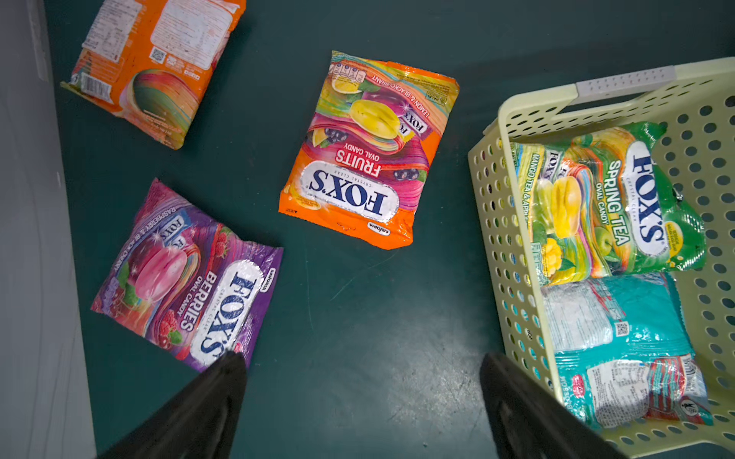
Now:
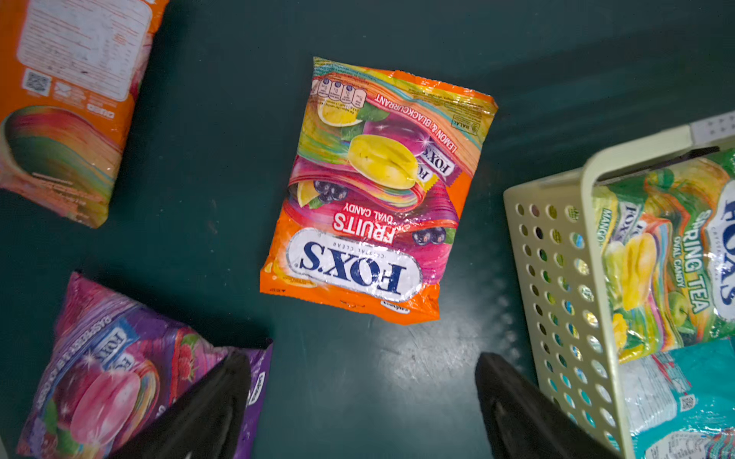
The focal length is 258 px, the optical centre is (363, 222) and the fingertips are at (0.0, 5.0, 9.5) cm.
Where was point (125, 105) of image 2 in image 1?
[207, 73]
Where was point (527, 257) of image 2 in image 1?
[482, 197]
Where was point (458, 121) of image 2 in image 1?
[430, 95]
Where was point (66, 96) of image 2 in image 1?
[172, 65]
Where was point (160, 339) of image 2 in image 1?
[206, 228]
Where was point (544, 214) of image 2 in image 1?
[487, 154]
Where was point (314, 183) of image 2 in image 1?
[325, 130]
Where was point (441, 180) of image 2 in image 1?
[417, 136]
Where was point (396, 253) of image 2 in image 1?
[380, 184]
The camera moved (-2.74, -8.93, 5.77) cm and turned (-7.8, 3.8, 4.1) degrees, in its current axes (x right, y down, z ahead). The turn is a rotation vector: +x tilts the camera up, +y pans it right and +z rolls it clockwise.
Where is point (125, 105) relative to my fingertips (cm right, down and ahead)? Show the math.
Same point in image 1: (207, 73)
Lens distortion: small, but non-square pixels can throw off triangulation
Depth ≈ 16.8 cm
Right of the camera ≈ -15.6 cm
Down from the camera ≈ -7.1 cm
Offset = (right, down, depth) − fingertips = (-15.6, -7.1, 16.8) − (0.0, 5.0, 9.5) = (-15.6, -12.1, 7.3) cm
Between the fingers? no
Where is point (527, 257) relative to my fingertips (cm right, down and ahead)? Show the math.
Same point in image 1: (482, 197)
Lens distortion: small
Without the rotation = (482, 197) rotated by (7.8, -3.8, -4.1) degrees = (461, 154)
Disparity in y = 154 − 257 = -103 px
Pixels from centre = 154 − 222 = -68 px
Depth = (focal length × move down − pixels from centre × move ahead) / disparity = (258 × (-8.93) − (-68) × 5.77) / (-103) = (-2303.94 − (-392.36)) / (-103) = -1911.58 / (-103) = 18.6 cm
Right of the camera = (x − centre x) × depth / focal length = (527 − 363) × 18.6 / 258 = 11.8 cm
Down from the camera = (y − centre y) × depth / focal length = (257 − 222) × 18.6 / 258 = 2.5 cm
Offset = (right, down, depth) − fingertips = (11.8, 2.5, 18.6) − (0.0, 5.0, 9.5) = (11.8, -2.5, 9.1) cm
Between the fingers? no
